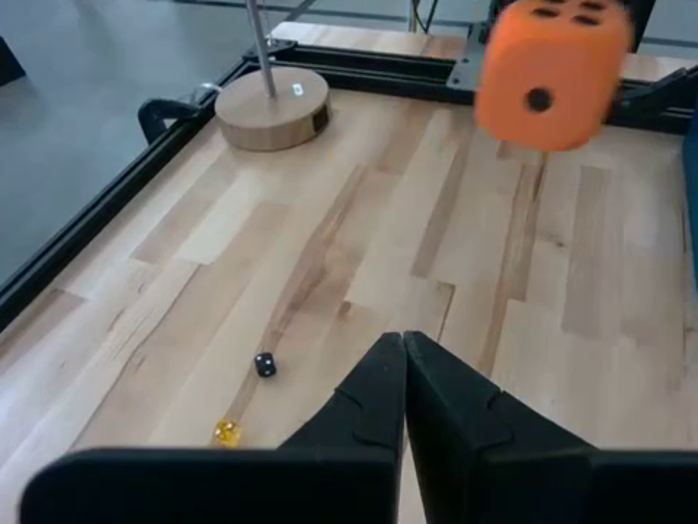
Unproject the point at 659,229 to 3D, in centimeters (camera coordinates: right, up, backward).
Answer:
(28.6, 3.0, -42.4)

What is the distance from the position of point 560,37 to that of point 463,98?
0.318 metres

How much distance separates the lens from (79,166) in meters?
2.205

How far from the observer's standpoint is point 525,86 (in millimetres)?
291

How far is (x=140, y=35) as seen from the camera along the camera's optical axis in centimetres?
309.7

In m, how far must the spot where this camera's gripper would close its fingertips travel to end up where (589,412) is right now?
0.276

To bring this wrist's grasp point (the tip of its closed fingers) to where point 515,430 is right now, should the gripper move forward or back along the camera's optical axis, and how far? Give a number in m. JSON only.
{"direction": "back", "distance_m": 0.047}

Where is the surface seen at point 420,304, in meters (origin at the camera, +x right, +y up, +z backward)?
(0.060, -0.036, -0.393)

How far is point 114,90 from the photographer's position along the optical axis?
264.5 centimetres

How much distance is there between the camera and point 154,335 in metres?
0.398

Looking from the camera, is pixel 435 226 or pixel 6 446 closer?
pixel 6 446

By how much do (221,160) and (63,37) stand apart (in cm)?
346.2

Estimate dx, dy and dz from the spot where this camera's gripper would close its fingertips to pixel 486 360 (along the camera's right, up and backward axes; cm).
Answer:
(9.2, -5.4, -24.5)

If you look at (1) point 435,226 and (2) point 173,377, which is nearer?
(2) point 173,377

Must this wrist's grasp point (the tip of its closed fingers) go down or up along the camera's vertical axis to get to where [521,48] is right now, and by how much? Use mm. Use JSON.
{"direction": "up", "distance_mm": 148}

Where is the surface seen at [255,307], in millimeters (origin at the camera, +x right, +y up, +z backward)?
(-80, -39, -407)

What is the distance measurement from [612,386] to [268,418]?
0.249 metres

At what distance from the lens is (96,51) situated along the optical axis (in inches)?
118.02

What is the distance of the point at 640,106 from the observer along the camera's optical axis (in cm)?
50.9

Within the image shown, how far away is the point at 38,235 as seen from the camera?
6.298 ft

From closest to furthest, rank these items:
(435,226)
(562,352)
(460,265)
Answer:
(562,352) → (460,265) → (435,226)

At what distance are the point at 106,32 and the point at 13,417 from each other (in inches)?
138.97

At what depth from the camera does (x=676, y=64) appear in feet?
1.948

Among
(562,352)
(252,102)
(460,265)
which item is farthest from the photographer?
(252,102)

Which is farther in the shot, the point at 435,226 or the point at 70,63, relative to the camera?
the point at 70,63

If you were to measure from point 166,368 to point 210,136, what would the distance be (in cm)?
32.1

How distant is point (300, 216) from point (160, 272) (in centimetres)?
14.3
